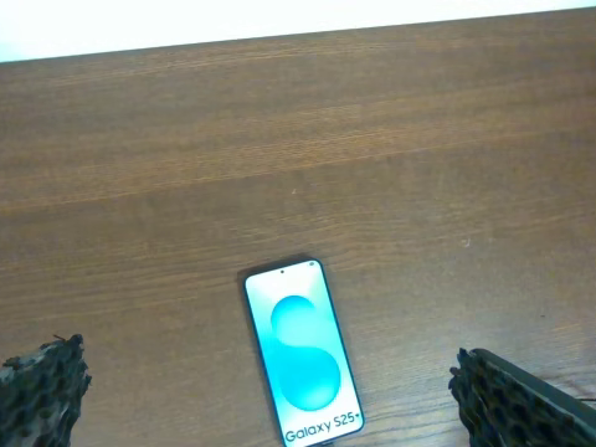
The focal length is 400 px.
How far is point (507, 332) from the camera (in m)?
0.397
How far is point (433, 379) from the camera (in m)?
0.381
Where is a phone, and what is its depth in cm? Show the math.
Position in the image: (294, 322)
Edges: (264, 364), (342, 344)
Span in the image = √((342 - 264)² + (364 - 344)²) = 81 px
Actual span ≈ 7.3 cm
Distance = focal length × actual span / span in the image = 400 × 7.3 / 81 = 36.0 cm
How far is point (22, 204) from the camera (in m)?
0.366
